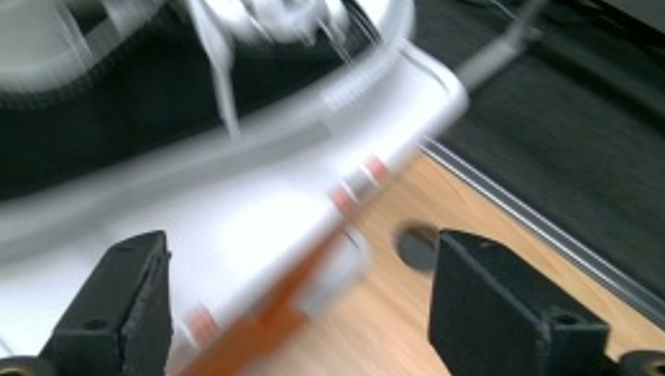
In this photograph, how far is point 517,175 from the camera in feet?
5.036

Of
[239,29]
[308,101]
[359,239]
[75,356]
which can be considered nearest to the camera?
[75,356]

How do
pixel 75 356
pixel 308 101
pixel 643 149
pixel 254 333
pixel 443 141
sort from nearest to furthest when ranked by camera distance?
1. pixel 75 356
2. pixel 308 101
3. pixel 254 333
4. pixel 443 141
5. pixel 643 149

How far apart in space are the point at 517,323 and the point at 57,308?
0.157 m

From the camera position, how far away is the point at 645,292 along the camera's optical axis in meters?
1.387

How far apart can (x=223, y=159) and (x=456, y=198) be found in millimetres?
311

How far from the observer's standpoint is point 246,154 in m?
0.229

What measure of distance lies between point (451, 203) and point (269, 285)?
0.310 meters

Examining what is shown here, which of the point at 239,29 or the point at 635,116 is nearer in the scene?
the point at 239,29

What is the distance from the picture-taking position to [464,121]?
162.1 cm

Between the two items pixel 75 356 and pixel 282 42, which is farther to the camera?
pixel 282 42

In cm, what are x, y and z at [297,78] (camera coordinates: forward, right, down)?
(22.8, -1.5, -4.4)

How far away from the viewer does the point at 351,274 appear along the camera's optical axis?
16.55 inches

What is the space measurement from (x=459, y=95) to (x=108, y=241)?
0.615 feet

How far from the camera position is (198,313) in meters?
0.188

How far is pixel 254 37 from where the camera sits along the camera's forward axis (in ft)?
0.687

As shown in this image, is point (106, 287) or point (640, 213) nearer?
point (106, 287)

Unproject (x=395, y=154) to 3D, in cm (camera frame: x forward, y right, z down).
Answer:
(26.1, 2.7, -1.5)

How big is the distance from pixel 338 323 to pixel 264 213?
0.641 ft

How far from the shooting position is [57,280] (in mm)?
185

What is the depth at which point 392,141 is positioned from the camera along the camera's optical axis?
266 mm

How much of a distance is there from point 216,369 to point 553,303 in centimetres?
25.5

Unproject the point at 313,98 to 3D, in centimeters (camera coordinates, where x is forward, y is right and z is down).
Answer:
(23.6, -0.9, -3.7)
